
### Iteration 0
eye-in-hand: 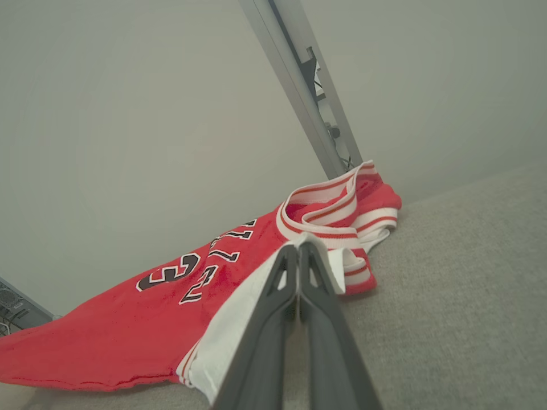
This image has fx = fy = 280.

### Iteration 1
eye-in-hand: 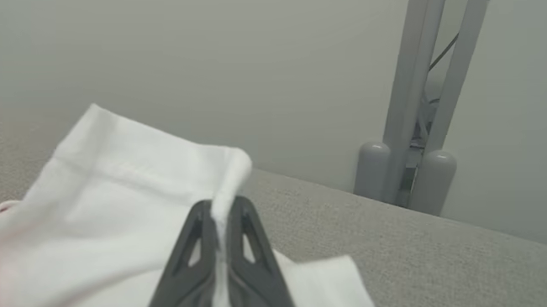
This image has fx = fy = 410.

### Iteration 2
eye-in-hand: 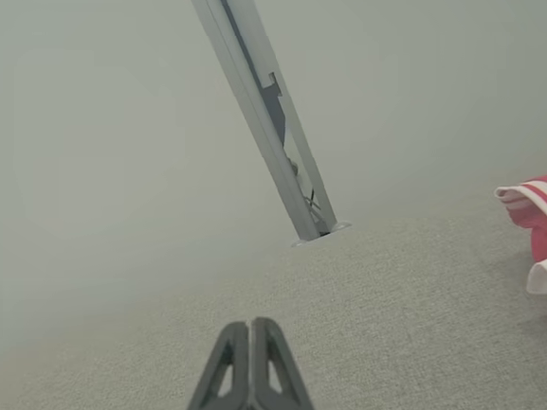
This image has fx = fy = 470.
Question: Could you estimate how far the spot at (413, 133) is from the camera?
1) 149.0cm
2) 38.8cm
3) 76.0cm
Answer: 3) 76.0cm

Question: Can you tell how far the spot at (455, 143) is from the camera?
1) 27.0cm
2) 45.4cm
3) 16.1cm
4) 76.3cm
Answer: 4) 76.3cm

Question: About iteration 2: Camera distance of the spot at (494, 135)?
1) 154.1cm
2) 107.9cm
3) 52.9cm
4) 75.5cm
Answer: 4) 75.5cm

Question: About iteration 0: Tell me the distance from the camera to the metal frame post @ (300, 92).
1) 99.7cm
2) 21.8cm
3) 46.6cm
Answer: 3) 46.6cm

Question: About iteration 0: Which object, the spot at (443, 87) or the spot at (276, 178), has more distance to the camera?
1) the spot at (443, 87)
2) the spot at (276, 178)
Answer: 2) the spot at (276, 178)

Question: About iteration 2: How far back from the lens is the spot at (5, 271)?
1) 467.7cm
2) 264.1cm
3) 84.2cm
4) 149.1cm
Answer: 3) 84.2cm

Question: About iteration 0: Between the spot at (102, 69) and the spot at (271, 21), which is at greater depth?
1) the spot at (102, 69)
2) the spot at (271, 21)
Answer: 1) the spot at (102, 69)

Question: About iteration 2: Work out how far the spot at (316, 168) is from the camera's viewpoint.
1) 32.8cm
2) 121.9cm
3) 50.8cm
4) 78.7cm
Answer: 4) 78.7cm

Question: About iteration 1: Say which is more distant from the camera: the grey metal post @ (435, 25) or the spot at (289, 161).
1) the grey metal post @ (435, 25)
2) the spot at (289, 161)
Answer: 2) the spot at (289, 161)

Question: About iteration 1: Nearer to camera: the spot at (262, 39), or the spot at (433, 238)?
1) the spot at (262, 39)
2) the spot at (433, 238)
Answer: 2) the spot at (433, 238)

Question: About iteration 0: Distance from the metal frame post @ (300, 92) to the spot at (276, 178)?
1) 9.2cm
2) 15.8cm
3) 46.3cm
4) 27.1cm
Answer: 2) 15.8cm

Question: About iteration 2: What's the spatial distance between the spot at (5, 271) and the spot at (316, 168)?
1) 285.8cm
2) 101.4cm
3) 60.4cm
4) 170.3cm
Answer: 3) 60.4cm

